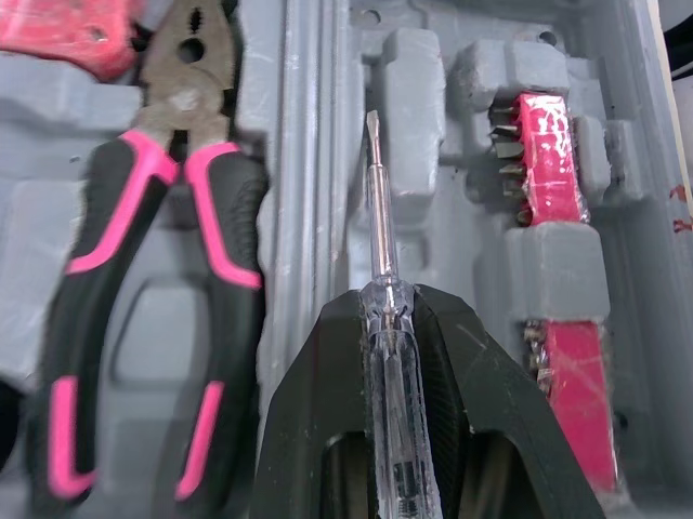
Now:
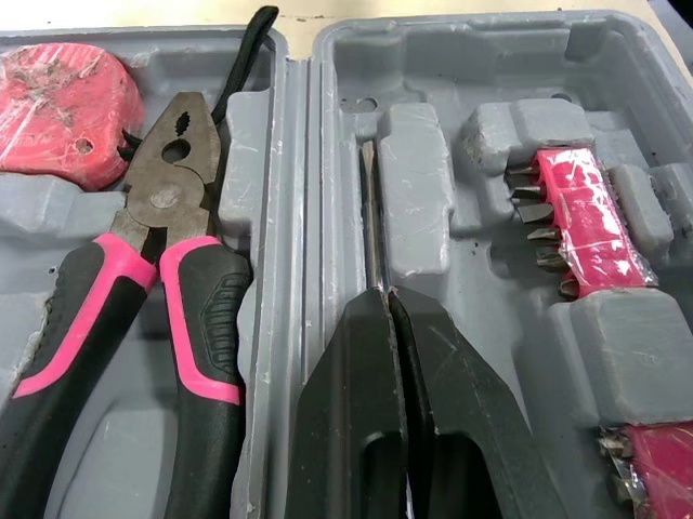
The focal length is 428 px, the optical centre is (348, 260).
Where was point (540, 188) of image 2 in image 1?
[517, 128]
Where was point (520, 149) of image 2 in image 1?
[506, 90]
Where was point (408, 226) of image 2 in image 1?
[405, 152]
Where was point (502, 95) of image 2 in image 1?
[498, 27]
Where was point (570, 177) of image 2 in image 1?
[542, 122]
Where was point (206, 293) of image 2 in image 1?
[231, 196]
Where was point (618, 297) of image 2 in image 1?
[559, 229]
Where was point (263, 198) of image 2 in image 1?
[278, 111]
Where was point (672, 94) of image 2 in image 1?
[641, 54]
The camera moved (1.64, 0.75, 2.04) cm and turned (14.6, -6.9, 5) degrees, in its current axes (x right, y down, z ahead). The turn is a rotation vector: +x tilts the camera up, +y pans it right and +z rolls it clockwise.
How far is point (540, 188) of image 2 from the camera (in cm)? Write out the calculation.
In image 1: (517, 128)
Lens distortion: small
Corrected for the turn = (517, 128) rotated by (-14.6, 6.9, -5) degrees = (562, 221)
Disparity in y = 221 - 188 = 33 px
Pixels from centre = 221 - 260 = -39 px
Depth = (focal length * move down - pixels from centre * move ahead) / disparity = (428 * 0.75 - (-39) * 2.04) / 33 = (321 - (-79.56)) / 33 = 400.56 / 33 = 12.1 cm
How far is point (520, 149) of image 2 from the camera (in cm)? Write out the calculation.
In image 1: (506, 90)
Lens distortion: small
Corrected for the turn = (506, 90) rotated by (-14.6, 6.9, -5) degrees = (543, 187)
Disparity in y = 187 - 149 = 38 px
Pixels from centre = 187 - 260 = -73 px
Depth = (focal length * move down - pixels from centre * move ahead) / disparity = (428 * 0.75 - (-73) * 2.04) / 38 = (321 - (-148.92)) / 38 = 469.92 / 38 = 12.4 cm
